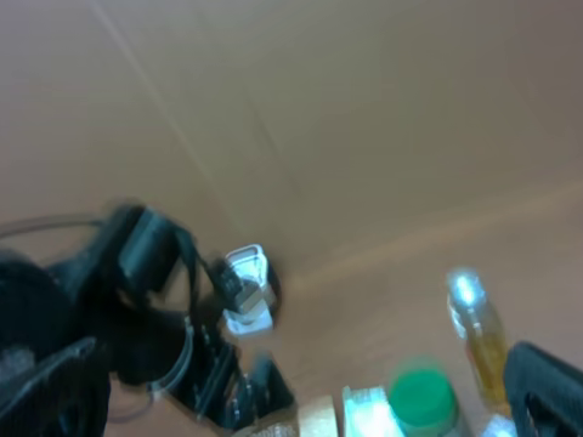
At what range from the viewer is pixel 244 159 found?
71.5cm

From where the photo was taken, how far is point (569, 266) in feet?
1.623

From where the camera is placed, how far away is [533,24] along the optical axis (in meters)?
0.541

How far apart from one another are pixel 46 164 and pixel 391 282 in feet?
2.201

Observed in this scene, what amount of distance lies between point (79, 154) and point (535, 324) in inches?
30.86

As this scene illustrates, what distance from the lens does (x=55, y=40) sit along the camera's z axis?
0.634m

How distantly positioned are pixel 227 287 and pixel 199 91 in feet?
1.309

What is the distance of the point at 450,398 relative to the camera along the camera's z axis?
14.42 inches

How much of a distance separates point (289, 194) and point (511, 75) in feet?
1.370

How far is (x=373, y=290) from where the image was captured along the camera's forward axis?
64.1 centimetres

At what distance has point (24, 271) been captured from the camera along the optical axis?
0.261 meters

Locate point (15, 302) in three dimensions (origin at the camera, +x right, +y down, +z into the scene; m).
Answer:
(-0.171, 0.053, 0.255)

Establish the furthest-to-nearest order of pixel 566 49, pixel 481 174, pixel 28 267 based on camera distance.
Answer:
pixel 481 174 → pixel 566 49 → pixel 28 267

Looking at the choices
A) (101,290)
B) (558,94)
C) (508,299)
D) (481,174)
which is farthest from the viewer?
(481,174)

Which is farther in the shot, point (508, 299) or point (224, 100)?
point (224, 100)

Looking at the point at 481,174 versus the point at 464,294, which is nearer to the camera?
the point at 464,294

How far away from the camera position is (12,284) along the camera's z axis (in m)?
0.254

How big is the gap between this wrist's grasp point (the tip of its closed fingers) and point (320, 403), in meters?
0.476

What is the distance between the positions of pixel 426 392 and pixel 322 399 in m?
0.190

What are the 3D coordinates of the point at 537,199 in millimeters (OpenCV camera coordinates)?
(403, -31, 618)

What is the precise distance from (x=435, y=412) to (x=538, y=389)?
329 mm

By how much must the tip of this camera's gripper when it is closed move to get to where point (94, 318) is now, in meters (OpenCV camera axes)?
(-0.148, 0.038, 0.199)

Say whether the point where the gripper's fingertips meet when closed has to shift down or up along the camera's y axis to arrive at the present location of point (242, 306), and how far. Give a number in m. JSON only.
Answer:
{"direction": "down", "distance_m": 0.048}

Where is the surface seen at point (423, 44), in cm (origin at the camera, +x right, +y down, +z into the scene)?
(19.7, -26.0, 57.3)

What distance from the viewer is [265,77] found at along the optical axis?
629mm

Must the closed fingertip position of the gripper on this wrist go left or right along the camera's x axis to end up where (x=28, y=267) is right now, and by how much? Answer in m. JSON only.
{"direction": "left", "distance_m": 0.176}
